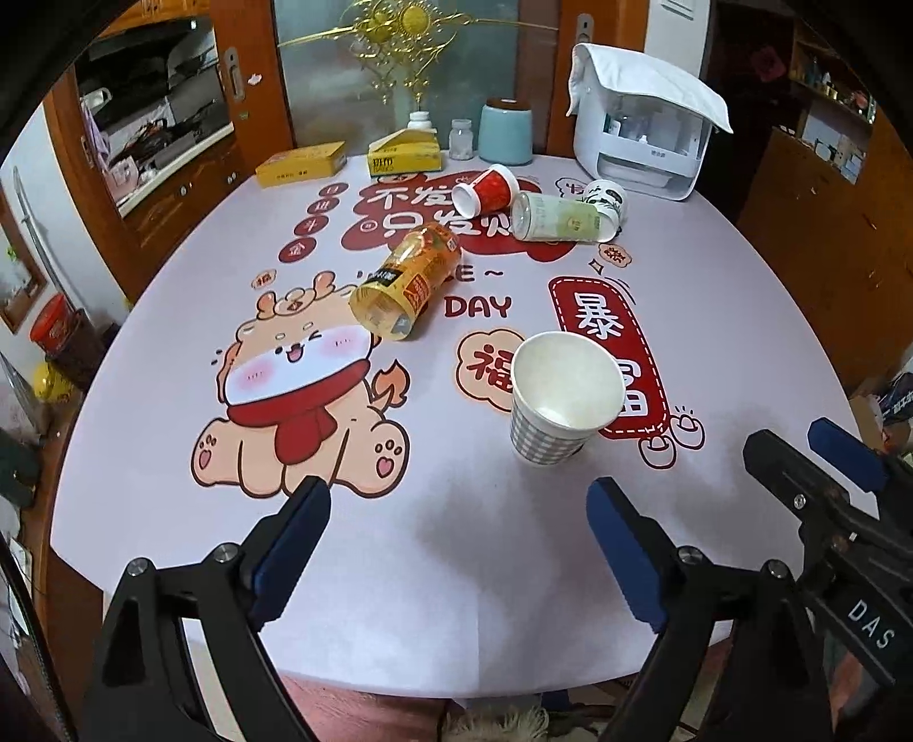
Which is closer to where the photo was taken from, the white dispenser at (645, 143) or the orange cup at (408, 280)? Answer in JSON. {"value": "orange cup"}
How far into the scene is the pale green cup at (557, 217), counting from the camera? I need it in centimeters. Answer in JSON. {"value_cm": 38.0}
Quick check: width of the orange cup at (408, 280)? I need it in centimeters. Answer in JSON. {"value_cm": 5.8}
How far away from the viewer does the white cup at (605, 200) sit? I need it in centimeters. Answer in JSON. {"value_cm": 40.1}
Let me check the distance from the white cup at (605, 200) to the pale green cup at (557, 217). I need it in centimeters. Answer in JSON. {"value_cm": 9.9}
